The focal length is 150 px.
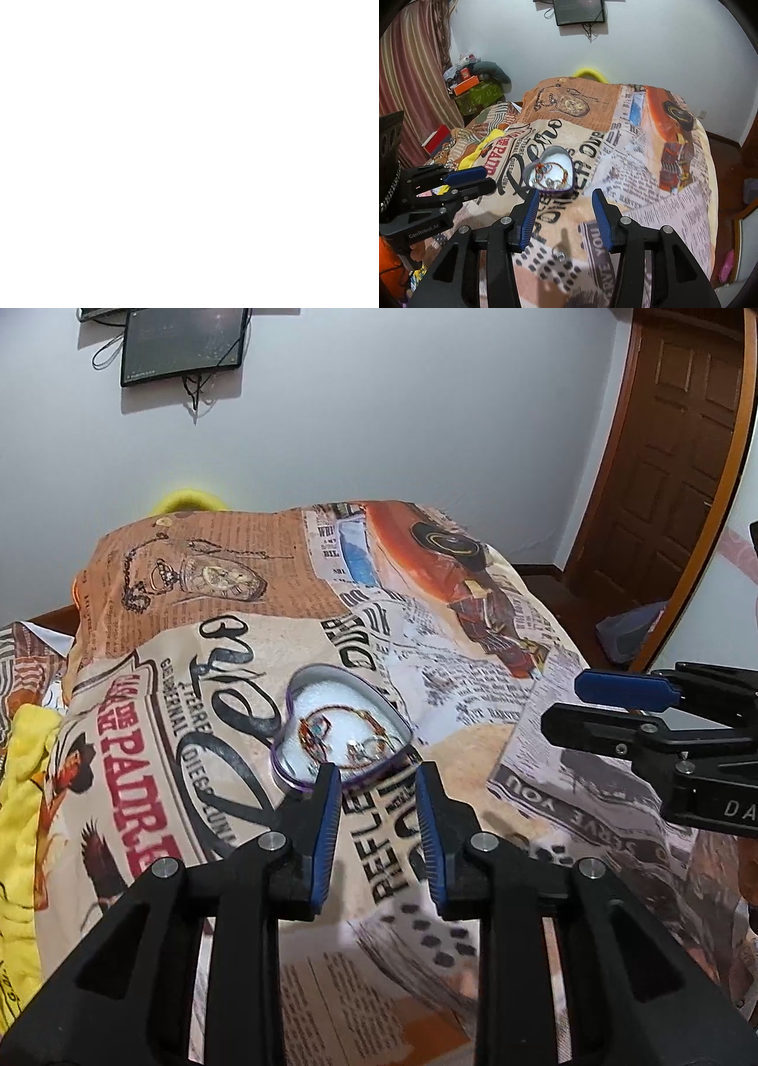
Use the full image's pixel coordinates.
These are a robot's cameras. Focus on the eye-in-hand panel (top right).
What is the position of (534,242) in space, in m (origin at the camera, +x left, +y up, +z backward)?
(0.042, -0.121, -0.180)

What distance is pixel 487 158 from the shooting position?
32.9 centimetres

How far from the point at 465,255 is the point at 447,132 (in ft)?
4.169

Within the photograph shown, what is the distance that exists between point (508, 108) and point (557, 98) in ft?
1.801

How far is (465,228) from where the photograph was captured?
0.064 metres

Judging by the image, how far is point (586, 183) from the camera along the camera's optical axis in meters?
0.281

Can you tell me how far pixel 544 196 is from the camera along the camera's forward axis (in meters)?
0.274

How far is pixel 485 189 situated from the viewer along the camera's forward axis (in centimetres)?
13.7

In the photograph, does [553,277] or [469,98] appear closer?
[553,277]

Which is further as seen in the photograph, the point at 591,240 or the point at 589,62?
the point at 589,62

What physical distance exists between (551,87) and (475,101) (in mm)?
1132

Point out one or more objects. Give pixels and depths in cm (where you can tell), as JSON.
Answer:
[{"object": "small silver ring", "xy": [558, 255]}, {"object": "beaded bracelet", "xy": [553, 174]}, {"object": "newspaper-print bedspread", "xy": [639, 165], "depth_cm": 30.1}]

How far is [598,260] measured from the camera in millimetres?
156

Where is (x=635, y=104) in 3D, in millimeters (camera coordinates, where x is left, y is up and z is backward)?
(-301, 220, -535)

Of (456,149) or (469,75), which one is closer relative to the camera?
(456,149)

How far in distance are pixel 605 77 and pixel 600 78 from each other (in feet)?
0.195

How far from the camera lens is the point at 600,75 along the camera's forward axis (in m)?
1.121

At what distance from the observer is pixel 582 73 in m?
1.146
